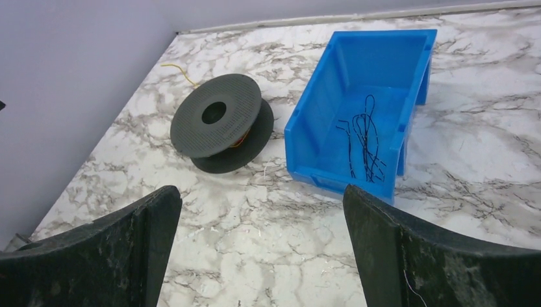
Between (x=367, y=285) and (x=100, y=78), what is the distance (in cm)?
89.5

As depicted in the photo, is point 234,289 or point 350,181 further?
point 234,289

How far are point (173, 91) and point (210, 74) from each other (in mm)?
111

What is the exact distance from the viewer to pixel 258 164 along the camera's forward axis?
520mm

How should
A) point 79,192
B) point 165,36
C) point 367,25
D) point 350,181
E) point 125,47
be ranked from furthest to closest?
point 165,36, point 125,47, point 79,192, point 367,25, point 350,181

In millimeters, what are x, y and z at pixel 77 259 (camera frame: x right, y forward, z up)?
(-49, 71, -27)

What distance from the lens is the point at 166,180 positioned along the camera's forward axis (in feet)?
1.930

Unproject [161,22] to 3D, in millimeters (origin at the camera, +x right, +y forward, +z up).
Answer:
(-359, 924, 431)

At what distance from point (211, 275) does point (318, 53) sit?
0.492 meters

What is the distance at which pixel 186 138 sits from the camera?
53.3cm

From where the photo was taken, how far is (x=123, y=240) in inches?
3.62

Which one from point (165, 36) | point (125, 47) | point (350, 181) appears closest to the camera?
point (350, 181)

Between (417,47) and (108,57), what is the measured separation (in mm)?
793

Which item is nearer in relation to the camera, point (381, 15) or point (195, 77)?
point (381, 15)

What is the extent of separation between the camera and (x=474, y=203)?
0.358 metres

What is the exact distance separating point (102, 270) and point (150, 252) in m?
0.031

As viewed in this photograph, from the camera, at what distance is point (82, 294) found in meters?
0.072

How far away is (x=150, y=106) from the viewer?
0.760 meters

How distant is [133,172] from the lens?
643mm

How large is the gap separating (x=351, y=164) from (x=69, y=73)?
0.742 m

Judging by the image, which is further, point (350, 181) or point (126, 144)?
point (126, 144)

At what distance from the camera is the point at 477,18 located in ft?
1.678

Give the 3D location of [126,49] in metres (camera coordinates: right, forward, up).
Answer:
(-0.431, 0.841, 0.313)
